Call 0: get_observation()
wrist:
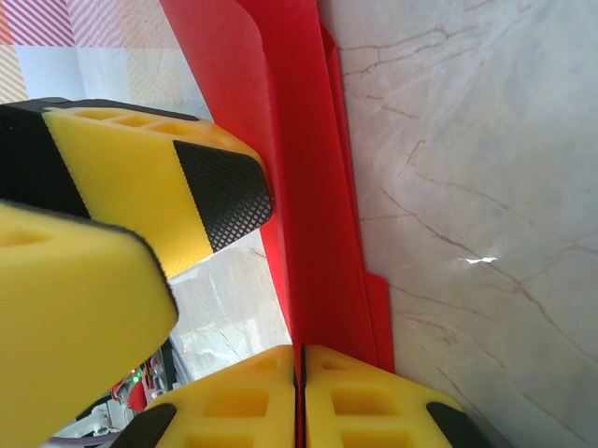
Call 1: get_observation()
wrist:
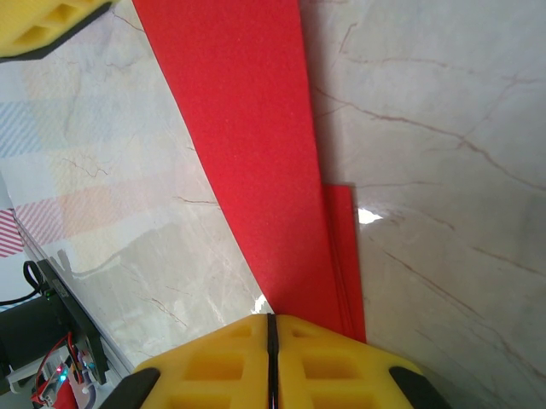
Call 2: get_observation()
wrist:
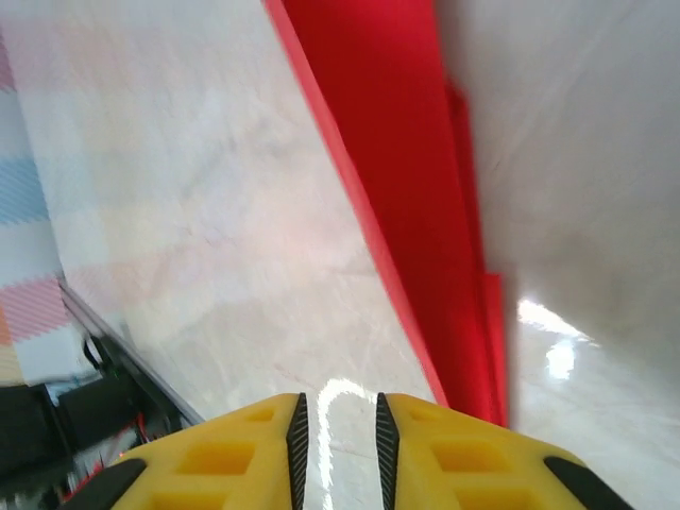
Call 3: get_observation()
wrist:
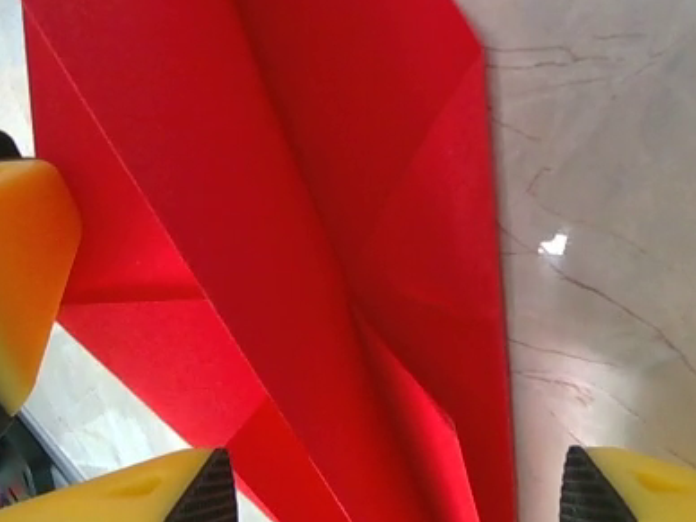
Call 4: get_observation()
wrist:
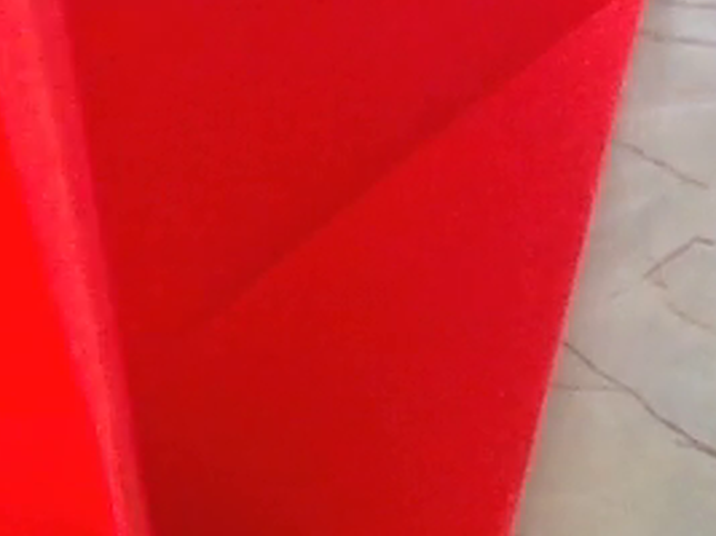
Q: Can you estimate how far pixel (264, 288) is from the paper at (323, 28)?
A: The distance of the paper at (323, 28) from pixel (264, 288) is about 2.1 cm.
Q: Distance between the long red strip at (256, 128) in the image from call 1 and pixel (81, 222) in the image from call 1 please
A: In the real scene, the long red strip at (256, 128) in the image from call 1 and pixel (81, 222) in the image from call 1 are separated by 20.5 cm, point to point.
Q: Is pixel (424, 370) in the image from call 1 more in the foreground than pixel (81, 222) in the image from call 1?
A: Yes.
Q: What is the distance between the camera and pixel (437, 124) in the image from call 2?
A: The image puts pixel (437, 124) in the image from call 2 at a depth of 11.2 cm.
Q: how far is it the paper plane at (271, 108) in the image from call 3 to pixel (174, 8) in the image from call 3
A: The distance of the paper plane at (271, 108) in the image from call 3 from pixel (174, 8) in the image from call 3 is about 2.3 cm.
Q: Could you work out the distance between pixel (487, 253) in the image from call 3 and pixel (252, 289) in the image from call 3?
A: The vector from pixel (487, 253) in the image from call 3 to pixel (252, 289) in the image from call 3 has a length of 3.7 cm.
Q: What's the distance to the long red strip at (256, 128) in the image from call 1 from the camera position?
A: The range from the camera to the long red strip at (256, 128) in the image from call 1 is 7.4 cm.
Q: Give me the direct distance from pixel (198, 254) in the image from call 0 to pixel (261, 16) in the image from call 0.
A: The Euclidean distance from pixel (198, 254) in the image from call 0 to pixel (261, 16) in the image from call 0 measures 5.7 cm.
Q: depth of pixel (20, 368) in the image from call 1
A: The scene depth at pixel (20, 368) in the image from call 1 is 33.4 cm.
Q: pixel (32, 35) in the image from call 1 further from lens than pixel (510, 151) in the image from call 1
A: Yes.
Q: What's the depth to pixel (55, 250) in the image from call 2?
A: Looking through the camera, pixel (55, 250) in the image from call 2 is about 62.0 cm away.
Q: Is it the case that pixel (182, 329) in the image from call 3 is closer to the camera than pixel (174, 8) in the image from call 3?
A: No.
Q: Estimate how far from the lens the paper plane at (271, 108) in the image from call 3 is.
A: From the lens, the paper plane at (271, 108) in the image from call 3 is about 12.2 cm away.
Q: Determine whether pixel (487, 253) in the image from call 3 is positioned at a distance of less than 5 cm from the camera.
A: No.
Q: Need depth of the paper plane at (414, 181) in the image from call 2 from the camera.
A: From the look of it, the paper plane at (414, 181) in the image from call 2 is 11.9 cm from the camera.
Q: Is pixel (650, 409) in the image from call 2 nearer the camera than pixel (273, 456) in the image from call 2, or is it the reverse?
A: In the depth comparison of pixel (650, 409) in the image from call 2 and pixel (273, 456) in the image from call 2, the closer one is pixel (273, 456) in the image from call 2.
